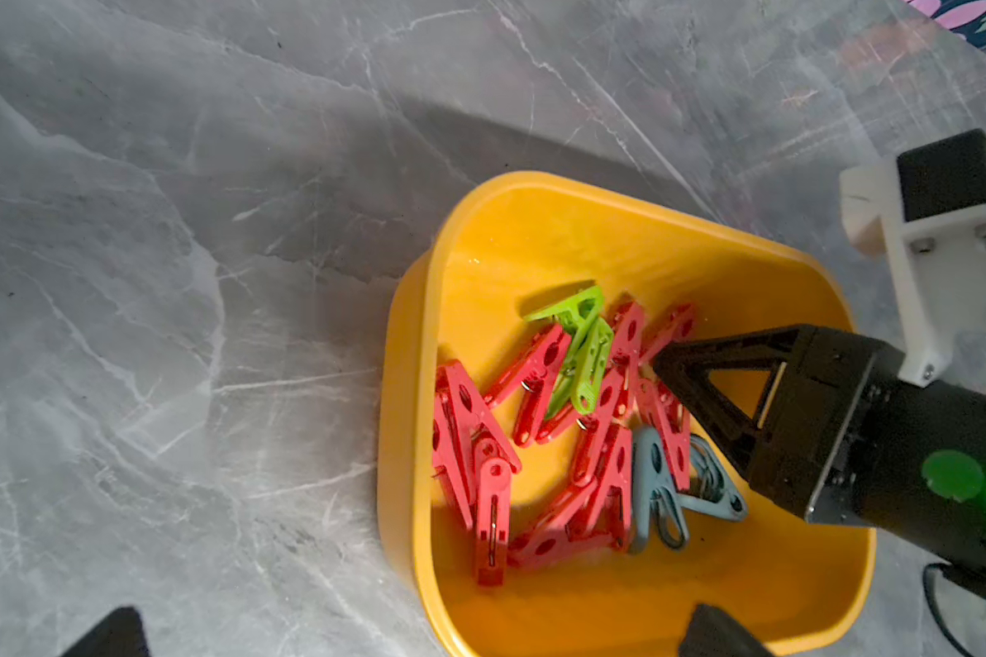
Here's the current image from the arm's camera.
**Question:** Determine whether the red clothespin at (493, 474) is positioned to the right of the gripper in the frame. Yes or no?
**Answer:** yes

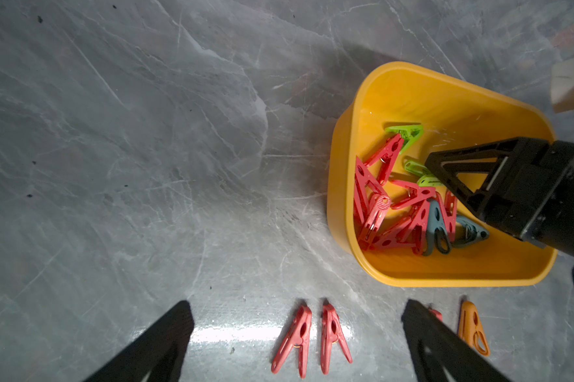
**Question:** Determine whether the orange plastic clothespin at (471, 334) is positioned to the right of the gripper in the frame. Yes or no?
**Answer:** yes

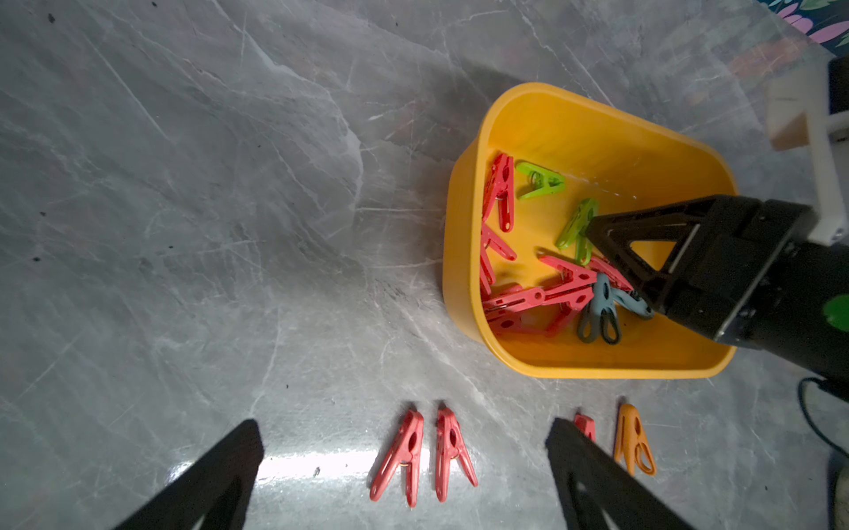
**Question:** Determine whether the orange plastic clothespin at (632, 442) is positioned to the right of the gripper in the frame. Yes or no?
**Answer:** yes

